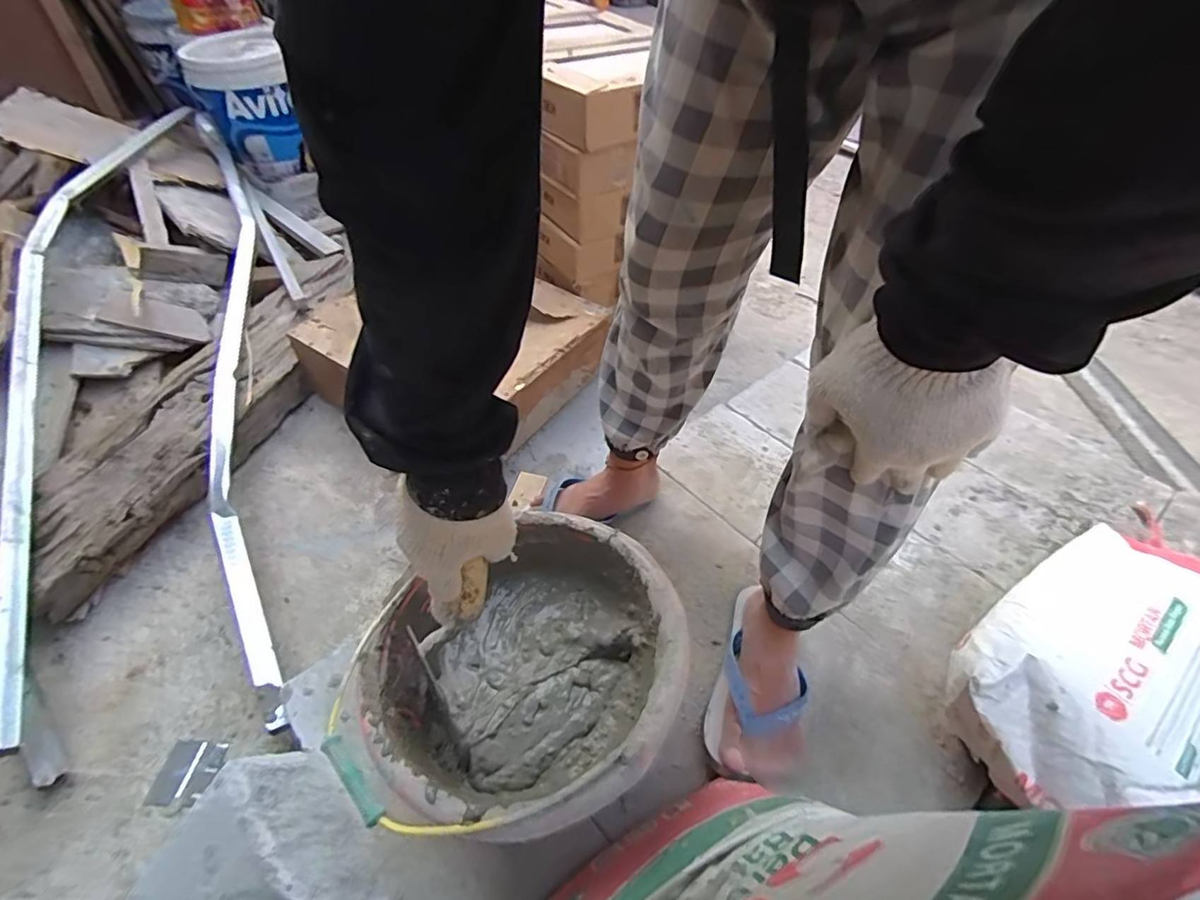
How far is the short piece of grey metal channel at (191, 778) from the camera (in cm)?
68.9
